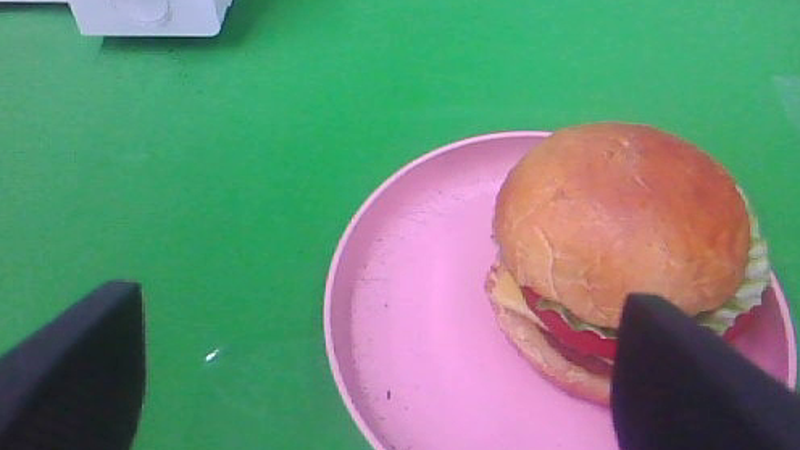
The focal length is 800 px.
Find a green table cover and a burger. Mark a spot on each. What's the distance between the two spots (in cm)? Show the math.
Green table cover: pixel (355, 18), depth ≈ 54.7 cm
Burger: pixel (621, 252), depth ≈ 31.1 cm
Gap in the image plane ≈ 16.7 cm
Depth gap = 54.7 - 31.1 = 23.6 cm
Total distance = sqrt(gap in the image plane^2 + depth gap^2) = sqrt(16.7^2 + 23.6^2) = 28.9 cm
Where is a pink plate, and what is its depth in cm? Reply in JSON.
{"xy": [412, 365], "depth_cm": 37.2}
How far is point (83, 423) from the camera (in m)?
0.09
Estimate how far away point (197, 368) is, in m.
0.38
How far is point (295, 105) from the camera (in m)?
0.49
